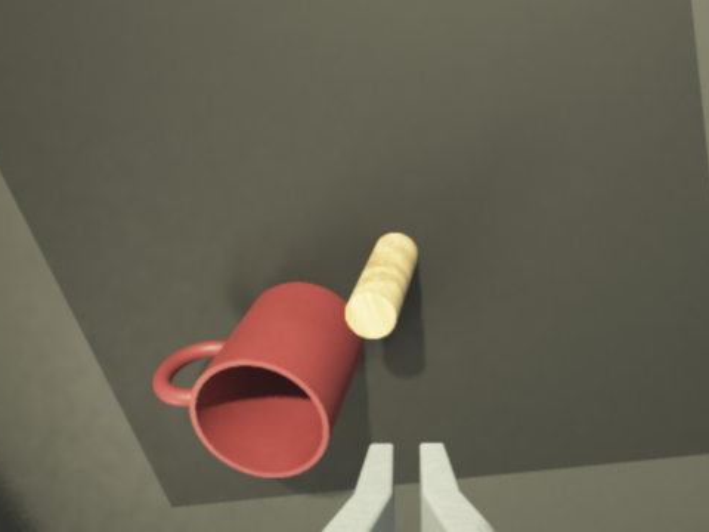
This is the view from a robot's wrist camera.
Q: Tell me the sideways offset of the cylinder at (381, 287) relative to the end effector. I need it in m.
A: About 0.011 m left, I think.
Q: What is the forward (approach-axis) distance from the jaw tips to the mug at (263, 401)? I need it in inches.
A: Something like 11.0 in.
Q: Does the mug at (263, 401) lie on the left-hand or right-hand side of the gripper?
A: The answer is left.
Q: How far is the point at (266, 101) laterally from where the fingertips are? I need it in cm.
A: Approximately 7.4 cm left.
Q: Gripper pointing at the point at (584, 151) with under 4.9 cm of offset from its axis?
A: nope
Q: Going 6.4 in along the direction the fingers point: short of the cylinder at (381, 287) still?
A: yep
